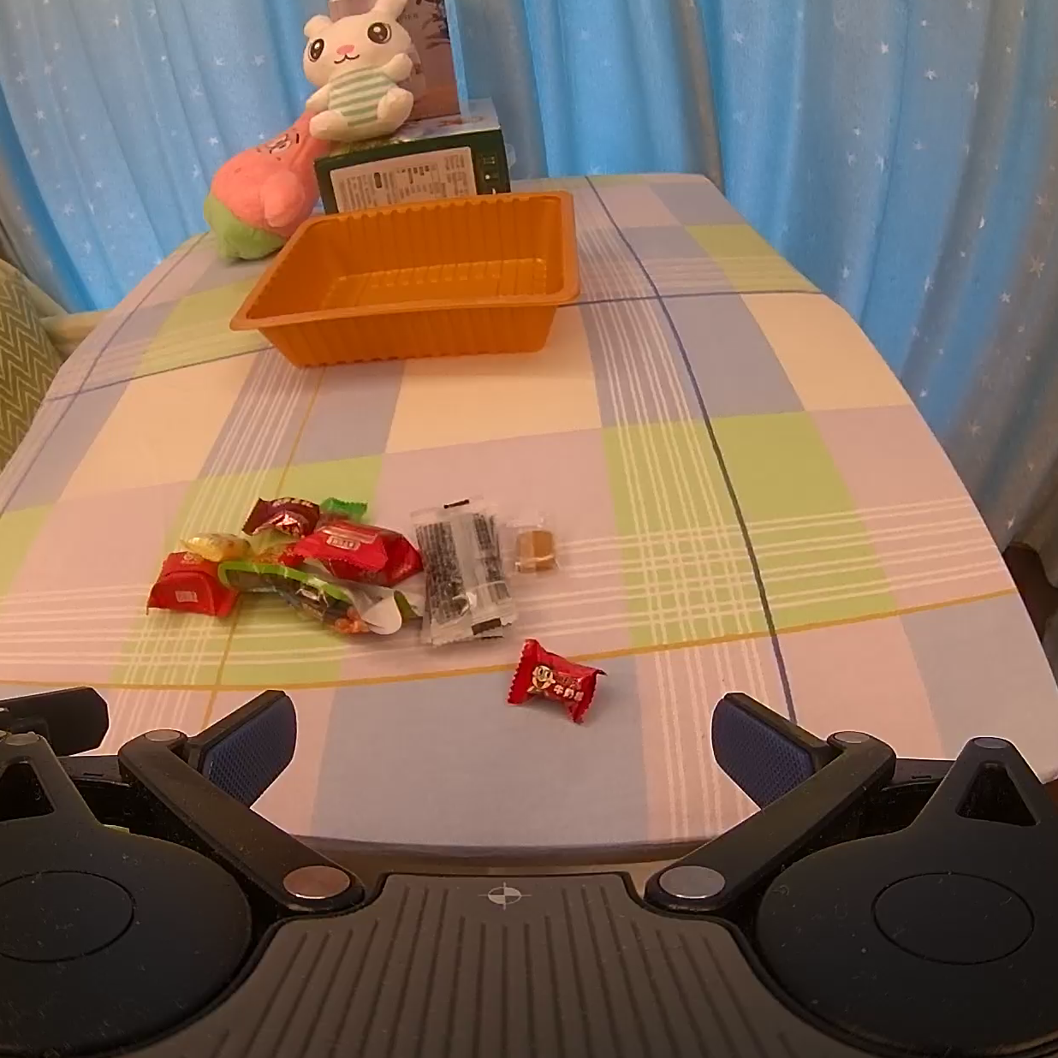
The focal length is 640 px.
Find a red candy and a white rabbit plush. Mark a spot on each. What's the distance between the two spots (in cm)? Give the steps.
Red candy: at (540, 672), depth ≈ 28.2 cm
White rabbit plush: at (359, 54), depth ≈ 52.0 cm
Difference across the image ≈ 59.7 cm
Depth difference = 52.0 − 28.2 = 23.8 cm
Distance = √(difference across the image² + depth difference²) = √(59.7² + 23.8²) = 64.3 cm
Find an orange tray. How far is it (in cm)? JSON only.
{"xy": [441, 278], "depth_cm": 58.3}
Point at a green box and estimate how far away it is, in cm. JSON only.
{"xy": [430, 158], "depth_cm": 58.1}
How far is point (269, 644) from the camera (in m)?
0.331
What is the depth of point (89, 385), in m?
0.563
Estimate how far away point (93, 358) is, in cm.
60.4
